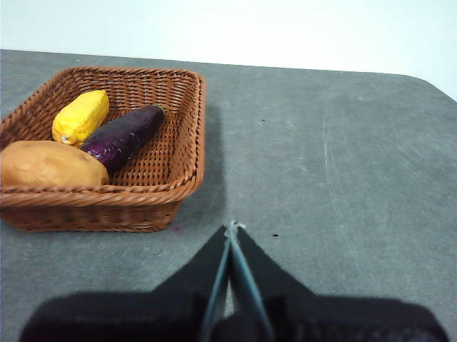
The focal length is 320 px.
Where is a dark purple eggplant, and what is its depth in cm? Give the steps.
Pixel: (115, 142)
Edge pixels: (113, 120), (140, 148)
Size in the image = sqrt((140 - 113)^2 + (148 - 120)^2) = 39 px
Physical size: about 4.0 cm
Distance from the camera = focal length * physical size / size in the image = 320 * 4.0 / 39 = 32.8 cm
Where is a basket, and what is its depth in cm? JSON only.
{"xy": [143, 195], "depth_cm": 23.2}
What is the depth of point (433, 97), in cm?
62.8
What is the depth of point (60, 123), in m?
0.331
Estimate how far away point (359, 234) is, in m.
0.303
